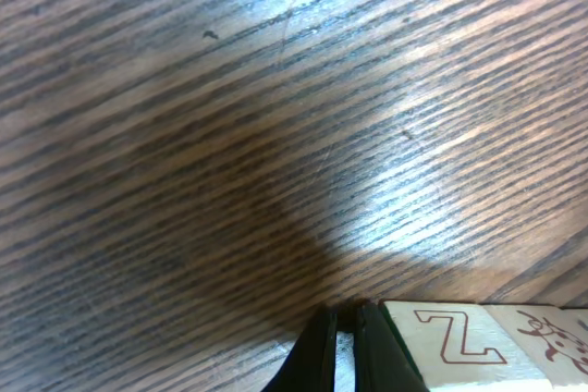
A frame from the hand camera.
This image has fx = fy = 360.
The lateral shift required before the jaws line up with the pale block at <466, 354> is 3 cm to the right.
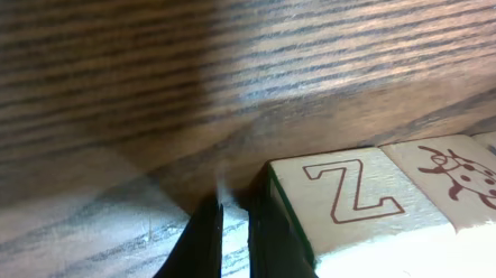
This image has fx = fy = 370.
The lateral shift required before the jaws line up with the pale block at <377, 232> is 3 cm to the right.
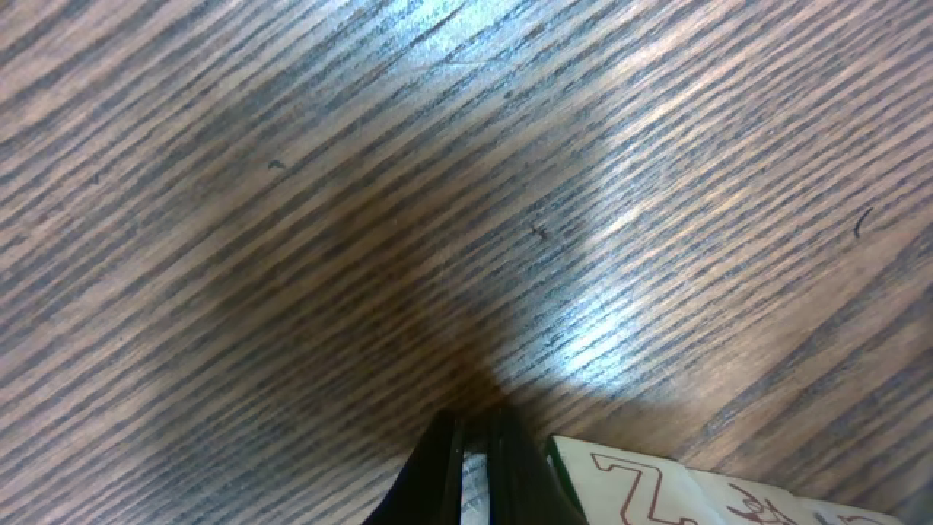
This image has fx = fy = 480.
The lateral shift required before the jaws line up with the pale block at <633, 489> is 3 cm to the right.
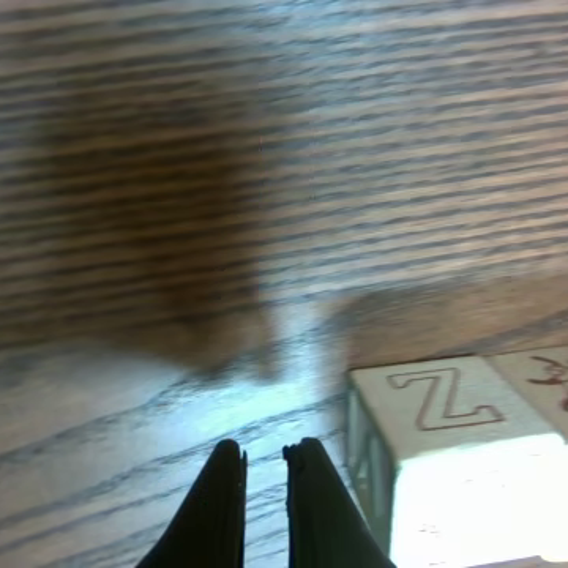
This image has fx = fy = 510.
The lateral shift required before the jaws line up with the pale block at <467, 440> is 4 cm to the right.
